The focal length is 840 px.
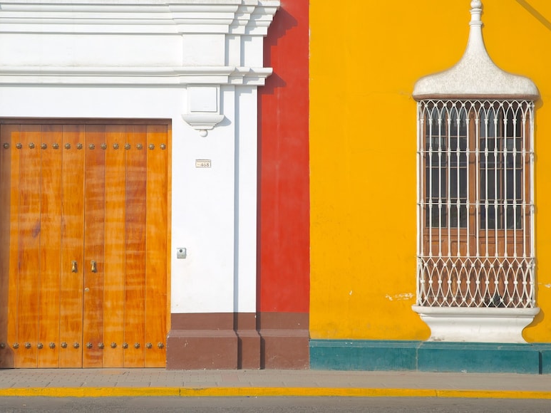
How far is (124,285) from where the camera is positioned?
9.15 m

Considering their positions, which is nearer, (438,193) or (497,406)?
(497,406)

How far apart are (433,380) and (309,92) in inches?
132

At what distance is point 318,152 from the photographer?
9.30 m

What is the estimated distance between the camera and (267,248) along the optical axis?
30.3 ft

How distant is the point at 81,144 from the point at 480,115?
4.40 m

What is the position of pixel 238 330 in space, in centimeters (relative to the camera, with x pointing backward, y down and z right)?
(-913, 135, -40)

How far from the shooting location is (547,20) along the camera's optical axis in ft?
31.0

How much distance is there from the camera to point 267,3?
921cm

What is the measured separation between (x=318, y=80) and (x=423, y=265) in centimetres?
233

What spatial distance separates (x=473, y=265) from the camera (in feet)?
30.3

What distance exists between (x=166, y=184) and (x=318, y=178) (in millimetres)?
1668

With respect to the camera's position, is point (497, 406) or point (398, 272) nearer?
point (497, 406)

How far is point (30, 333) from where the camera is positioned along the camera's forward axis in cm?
907

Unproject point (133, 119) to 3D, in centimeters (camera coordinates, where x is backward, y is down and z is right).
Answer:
(-919, -95, -155)

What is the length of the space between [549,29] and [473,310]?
321 cm

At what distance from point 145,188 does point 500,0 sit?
14.6ft

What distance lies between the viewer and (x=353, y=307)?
9.26 metres

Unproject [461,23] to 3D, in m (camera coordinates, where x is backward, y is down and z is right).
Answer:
(-9.44, -2.03, 2.06)

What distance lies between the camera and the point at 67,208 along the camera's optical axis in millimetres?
9130
